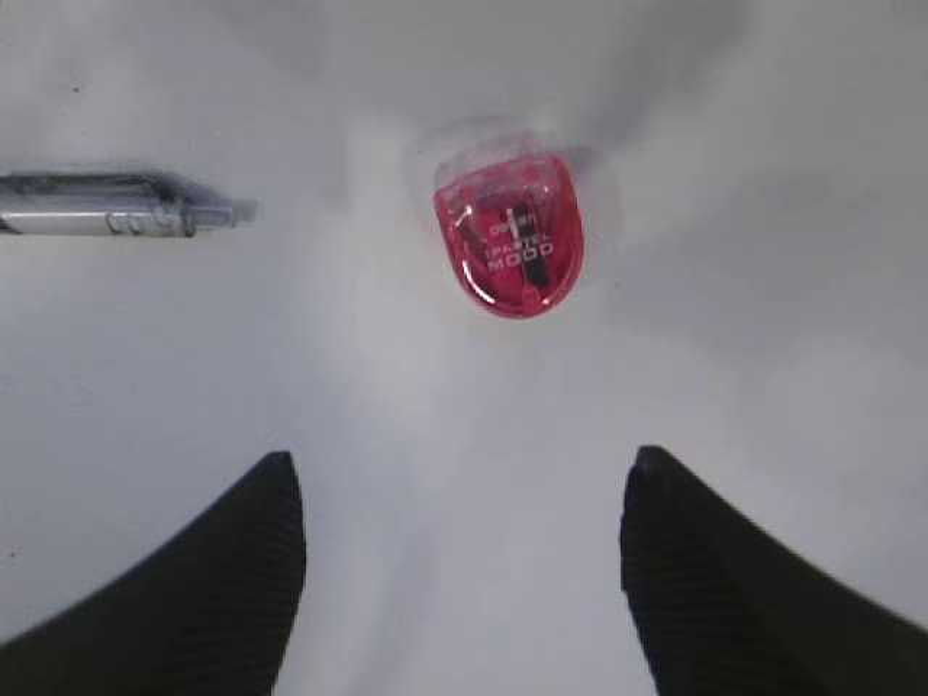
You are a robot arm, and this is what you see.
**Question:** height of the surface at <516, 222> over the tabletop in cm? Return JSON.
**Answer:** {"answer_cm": 1.8}

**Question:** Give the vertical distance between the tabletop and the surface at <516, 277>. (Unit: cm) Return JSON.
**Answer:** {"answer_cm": 1.9}

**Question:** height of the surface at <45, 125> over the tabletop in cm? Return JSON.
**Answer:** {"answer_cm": 0.0}

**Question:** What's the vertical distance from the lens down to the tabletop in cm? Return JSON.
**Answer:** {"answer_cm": 19.7}

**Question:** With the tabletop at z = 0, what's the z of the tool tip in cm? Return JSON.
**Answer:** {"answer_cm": 9.2}

